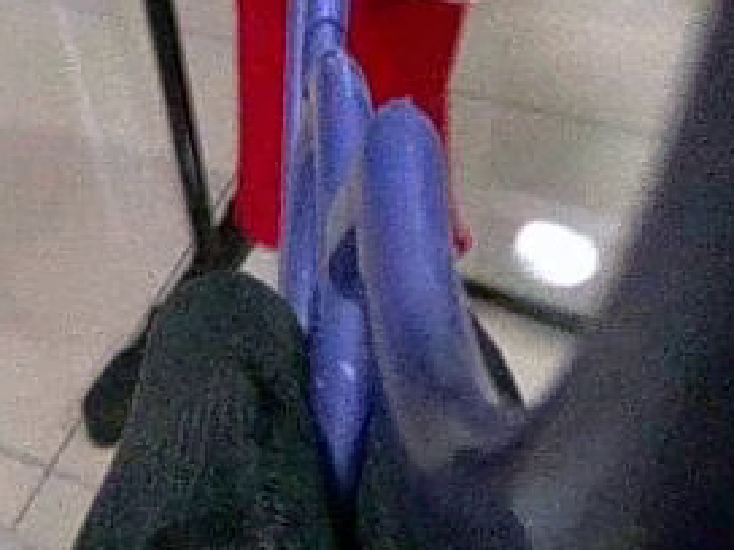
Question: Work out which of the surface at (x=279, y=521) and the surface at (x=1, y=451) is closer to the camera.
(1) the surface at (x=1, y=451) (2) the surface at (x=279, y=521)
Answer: 2

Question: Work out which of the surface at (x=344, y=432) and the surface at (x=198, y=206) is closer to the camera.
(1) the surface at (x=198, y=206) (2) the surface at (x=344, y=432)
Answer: 2

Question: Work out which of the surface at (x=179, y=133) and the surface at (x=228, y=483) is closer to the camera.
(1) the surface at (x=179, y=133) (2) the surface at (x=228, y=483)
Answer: 2

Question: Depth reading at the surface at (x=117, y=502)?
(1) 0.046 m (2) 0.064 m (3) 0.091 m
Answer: 2

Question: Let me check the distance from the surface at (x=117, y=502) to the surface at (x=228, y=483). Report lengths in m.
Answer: 0.008 m

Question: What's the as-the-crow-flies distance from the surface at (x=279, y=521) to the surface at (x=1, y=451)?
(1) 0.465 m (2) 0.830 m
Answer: 2

